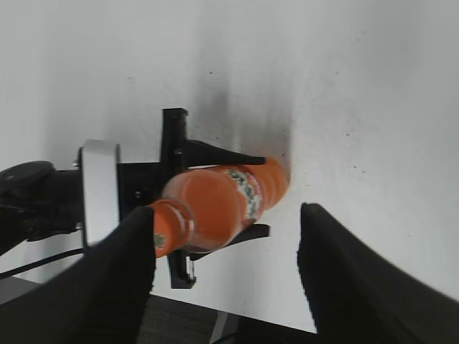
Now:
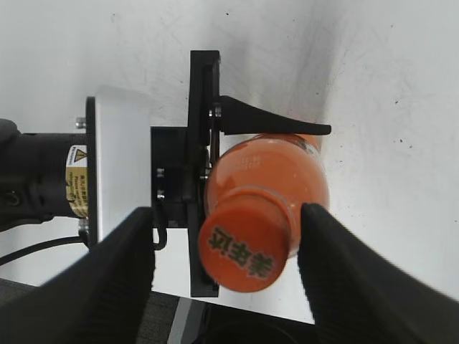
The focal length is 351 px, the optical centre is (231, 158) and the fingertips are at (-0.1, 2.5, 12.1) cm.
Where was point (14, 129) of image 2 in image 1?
[50, 167]
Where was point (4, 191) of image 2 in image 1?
[42, 210]
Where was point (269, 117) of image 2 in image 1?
[222, 152]
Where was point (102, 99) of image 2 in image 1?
[87, 148]
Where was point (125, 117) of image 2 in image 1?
[99, 159]
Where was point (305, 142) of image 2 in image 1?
[242, 171]
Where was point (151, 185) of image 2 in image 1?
[119, 207]
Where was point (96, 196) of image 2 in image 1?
[84, 215]
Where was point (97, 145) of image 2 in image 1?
[84, 179]
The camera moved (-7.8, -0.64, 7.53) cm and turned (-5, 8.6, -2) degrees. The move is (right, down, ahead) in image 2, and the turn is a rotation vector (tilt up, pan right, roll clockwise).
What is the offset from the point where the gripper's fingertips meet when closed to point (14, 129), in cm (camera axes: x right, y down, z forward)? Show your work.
In image 1: (50, 167)
Lens distortion: small
With the camera's turn undone = (50, 167) rotated by (5, -8.6, 2) degrees = (-23, 128)
Disparity in x = -23 - 14 = -37 px
Pixels from centre = -23 - 231 = -254 px
Depth = (focal length × move right - pixels from centre × move ahead) / disparity = (351 × (-7.8) - (-254) × 7.53) / (-37) = (-2737.8 - (-1912.62)) / (-37) = -825.18 / (-37) = 22.3 cm
Right of the camera ≈ -13.6 cm
Down from the camera ≈ -1.9 cm
Offset = (right, down, depth) - fingertips = (-13.6, -1.9, 22.3) - (-0.1, 2.5, 12.1) = (-13.5, -4.4, 10.2) cm
Between the fingers? no
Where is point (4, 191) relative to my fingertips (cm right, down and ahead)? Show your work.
In image 1: (42, 210)
Lens distortion: small
With the camera's turn undone = (42, 210) rotated by (5, -8.6, 2) degrees = (-32, 174)
Disparity in x = -32 - 4 = -36 px
Pixels from centre = -32 - 231 = -263 px
Depth = (focal length × move right - pixels from centre × move ahead) / disparity = (351 × (-7.8) - (-263) × 7.53) / (-36) = (-2737.8 - (-1980.39)) / (-36) = -757.41 / (-36) = 21.0 cm
Right of the camera ≈ -13.4 cm
Down from the camera ≈ 1.9 cm
Offset = (right, down, depth) - fingertips = (-13.4, 1.9, 21.0) - (-0.1, 2.5, 12.1) = (-13.3, -0.6, 8.9) cm
Between the fingers? no
